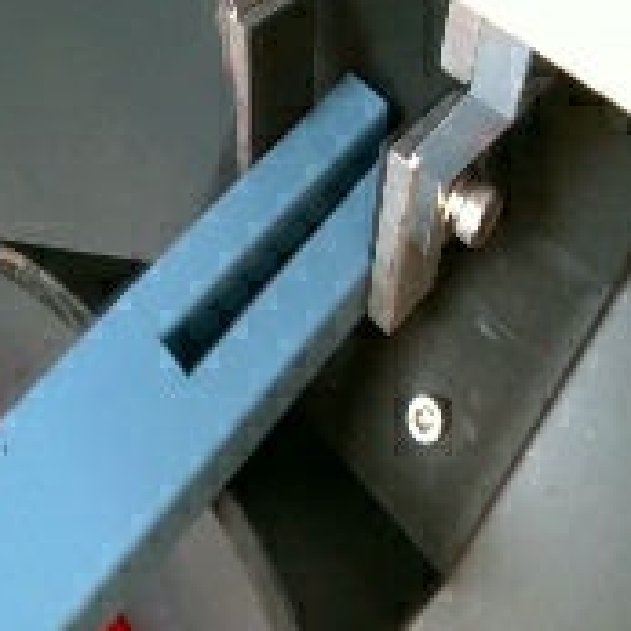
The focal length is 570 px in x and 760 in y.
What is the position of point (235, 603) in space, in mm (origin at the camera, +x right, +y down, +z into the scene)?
(-28, 77, 198)

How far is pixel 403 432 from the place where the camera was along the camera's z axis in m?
0.160

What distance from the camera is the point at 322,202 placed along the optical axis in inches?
6.08

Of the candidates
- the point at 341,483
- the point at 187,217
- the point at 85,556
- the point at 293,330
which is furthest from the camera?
the point at 187,217

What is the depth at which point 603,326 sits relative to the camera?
14.2cm

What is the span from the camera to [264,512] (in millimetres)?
130

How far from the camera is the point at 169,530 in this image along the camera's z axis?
12.1cm

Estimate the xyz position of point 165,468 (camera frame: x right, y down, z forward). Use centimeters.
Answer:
(-3.2, 2.5, 12.0)

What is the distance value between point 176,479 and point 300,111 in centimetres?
8.6

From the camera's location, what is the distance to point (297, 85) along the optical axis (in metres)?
0.158

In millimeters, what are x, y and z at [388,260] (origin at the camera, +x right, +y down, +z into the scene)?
(16, -9, 130)

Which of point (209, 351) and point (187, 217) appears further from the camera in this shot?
point (187, 217)

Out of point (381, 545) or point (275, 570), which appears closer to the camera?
point (275, 570)

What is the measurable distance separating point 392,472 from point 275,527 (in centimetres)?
4.6

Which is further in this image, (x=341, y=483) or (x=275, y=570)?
(x=341, y=483)

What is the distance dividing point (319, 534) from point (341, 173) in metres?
0.071

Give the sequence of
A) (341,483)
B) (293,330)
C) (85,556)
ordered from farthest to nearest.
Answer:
1. (341,483)
2. (293,330)
3. (85,556)

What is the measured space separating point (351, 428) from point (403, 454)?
0.017m

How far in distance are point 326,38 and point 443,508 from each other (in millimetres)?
106

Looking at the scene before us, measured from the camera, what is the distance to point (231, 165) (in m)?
0.193

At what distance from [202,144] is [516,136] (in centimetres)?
11.5

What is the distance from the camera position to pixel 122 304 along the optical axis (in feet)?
0.448

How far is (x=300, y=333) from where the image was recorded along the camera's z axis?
0.441ft
